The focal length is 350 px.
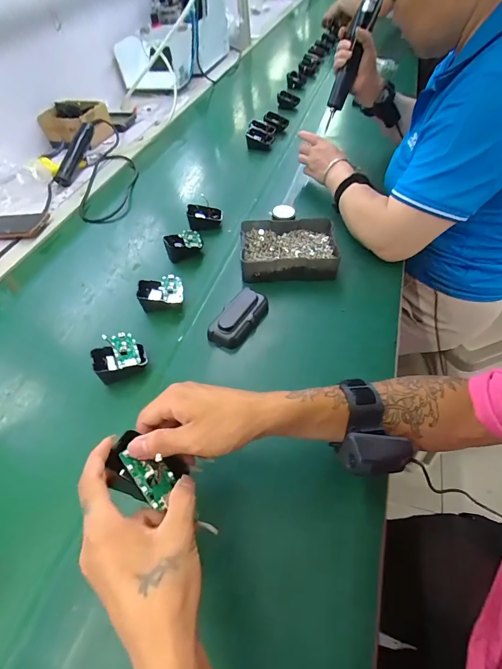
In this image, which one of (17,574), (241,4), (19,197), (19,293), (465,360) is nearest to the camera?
(17,574)

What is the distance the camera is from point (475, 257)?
630 millimetres

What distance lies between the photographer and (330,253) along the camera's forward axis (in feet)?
1.950

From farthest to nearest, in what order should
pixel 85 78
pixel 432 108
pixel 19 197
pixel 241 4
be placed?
pixel 241 4 > pixel 85 78 > pixel 19 197 > pixel 432 108

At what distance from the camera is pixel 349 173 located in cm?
71.8

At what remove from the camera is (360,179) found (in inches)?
25.71

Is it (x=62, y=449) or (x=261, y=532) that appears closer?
(x=261, y=532)

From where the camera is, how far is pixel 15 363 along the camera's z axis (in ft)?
2.350

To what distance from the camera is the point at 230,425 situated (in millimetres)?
296

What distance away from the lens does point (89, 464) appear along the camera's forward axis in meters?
0.273

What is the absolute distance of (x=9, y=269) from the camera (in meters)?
0.706

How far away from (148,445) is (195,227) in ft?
1.668

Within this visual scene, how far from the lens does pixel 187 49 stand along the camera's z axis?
3.835ft

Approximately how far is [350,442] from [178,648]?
7.43 inches

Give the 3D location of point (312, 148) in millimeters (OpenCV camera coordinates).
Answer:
(126, -386, 731)

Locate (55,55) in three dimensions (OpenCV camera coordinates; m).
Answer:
(-0.593, -0.846, 1.068)

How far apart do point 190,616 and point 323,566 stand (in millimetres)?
215

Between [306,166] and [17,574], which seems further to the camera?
[306,166]

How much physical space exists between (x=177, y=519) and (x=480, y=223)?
626 mm

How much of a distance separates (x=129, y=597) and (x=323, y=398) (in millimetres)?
207

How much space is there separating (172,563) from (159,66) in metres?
1.452

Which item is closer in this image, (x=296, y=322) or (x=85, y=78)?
(x=296, y=322)

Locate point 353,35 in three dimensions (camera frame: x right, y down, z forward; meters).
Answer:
(0.206, -0.602, 0.710)
